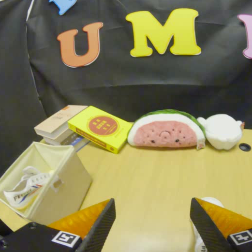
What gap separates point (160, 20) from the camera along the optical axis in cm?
57.8

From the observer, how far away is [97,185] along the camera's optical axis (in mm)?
466

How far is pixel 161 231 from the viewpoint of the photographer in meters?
0.28

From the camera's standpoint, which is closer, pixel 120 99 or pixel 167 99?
pixel 167 99

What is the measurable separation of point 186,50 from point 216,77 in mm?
212

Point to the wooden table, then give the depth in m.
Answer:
[171,173], 0.464 m

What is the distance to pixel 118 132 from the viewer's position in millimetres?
658

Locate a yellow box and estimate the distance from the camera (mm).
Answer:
(99,128), 666 mm

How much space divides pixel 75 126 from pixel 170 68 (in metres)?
0.54

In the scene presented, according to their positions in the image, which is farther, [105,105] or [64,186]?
[105,105]

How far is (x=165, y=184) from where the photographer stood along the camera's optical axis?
427 millimetres

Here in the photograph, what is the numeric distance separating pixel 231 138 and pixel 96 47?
845 millimetres

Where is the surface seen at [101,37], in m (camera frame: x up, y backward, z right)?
(0.564, -0.732, -0.166)

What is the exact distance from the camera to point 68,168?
379mm

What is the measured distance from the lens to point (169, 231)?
27.9 centimetres

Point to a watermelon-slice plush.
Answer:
[166,131]

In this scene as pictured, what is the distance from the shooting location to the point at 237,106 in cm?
65.5

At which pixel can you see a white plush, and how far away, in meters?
(222,131), 0.473 meters

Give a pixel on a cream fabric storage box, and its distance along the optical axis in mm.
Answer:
(62, 193), 339 mm

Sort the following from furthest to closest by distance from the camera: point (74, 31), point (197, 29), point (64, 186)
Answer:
point (74, 31) → point (197, 29) → point (64, 186)

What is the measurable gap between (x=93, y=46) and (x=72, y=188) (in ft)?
2.68

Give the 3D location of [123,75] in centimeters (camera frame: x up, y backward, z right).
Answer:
(31.2, -81.1, -2.5)
